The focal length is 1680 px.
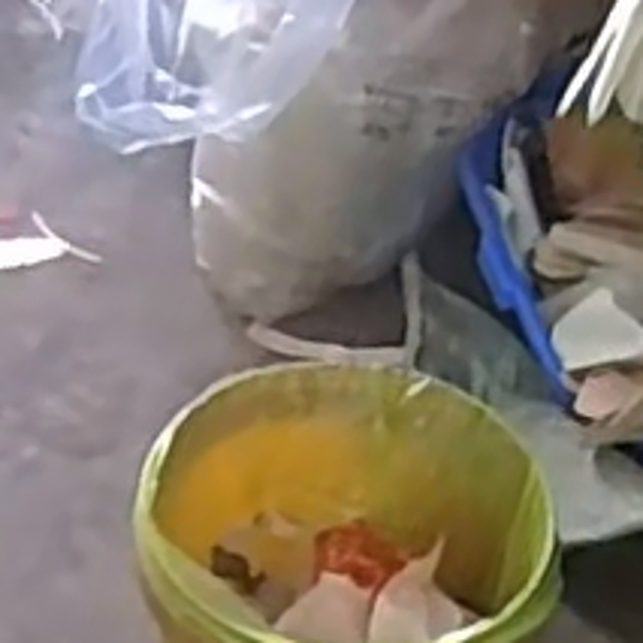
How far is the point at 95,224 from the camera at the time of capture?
180.5 centimetres

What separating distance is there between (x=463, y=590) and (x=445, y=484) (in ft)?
0.250

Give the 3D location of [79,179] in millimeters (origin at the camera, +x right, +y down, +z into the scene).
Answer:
(-271, -160, 1873)

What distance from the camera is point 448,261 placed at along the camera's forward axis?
1.663 metres

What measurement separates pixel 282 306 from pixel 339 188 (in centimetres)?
13.6

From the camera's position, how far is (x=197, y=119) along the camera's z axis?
1492mm

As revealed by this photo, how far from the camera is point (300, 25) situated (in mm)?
1495

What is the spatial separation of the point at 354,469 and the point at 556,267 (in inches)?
16.40

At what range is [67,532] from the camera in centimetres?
144.7

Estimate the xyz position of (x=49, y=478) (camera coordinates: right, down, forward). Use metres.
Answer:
(-0.245, 0.142, 1.500)

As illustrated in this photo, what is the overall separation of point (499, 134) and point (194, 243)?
36.2 centimetres

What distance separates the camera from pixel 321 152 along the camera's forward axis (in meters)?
1.609

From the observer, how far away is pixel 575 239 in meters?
1.557

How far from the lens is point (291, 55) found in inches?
60.84

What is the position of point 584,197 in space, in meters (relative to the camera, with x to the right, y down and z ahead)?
(0.260, -0.123, 1.701)

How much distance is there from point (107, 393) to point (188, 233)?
291 mm

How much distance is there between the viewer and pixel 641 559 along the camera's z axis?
1230 mm
